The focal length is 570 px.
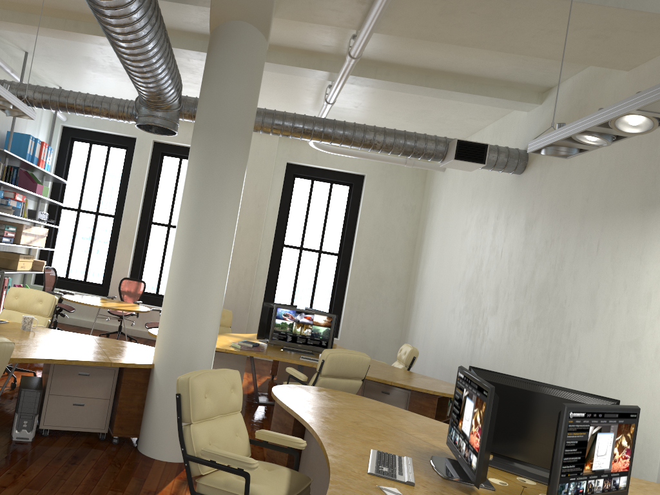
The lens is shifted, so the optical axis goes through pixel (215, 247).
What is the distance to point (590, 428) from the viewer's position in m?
2.79

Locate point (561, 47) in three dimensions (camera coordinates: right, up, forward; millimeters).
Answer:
(3132, 1816, 5185)

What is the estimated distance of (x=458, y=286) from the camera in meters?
8.68

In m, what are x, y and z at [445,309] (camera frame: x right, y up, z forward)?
(3.64, -0.97, 9.04)

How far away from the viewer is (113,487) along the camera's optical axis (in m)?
3.99

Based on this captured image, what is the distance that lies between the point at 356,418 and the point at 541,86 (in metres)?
5.08

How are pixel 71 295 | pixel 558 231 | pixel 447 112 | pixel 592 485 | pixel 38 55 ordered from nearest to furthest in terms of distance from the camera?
pixel 592 485, pixel 558 231, pixel 447 112, pixel 38 55, pixel 71 295

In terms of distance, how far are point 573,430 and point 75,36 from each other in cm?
694

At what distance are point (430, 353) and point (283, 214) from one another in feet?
12.8

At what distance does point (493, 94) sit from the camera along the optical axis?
7.07m

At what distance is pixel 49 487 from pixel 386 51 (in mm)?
5701

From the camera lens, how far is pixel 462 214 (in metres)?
9.02

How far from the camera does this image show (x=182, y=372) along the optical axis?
4709 mm

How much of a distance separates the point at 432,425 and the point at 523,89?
4787 mm

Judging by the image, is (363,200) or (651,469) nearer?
(651,469)

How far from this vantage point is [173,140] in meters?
11.5

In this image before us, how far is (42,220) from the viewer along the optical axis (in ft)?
35.8

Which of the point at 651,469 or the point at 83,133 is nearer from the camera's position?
the point at 651,469

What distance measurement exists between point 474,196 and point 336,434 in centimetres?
628

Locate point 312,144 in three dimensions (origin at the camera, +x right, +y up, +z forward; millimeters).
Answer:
(1673, 1794, 9912)

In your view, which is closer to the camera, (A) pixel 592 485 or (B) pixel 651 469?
(A) pixel 592 485

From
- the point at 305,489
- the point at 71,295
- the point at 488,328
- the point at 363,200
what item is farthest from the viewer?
the point at 363,200

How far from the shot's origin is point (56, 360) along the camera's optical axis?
4357 mm
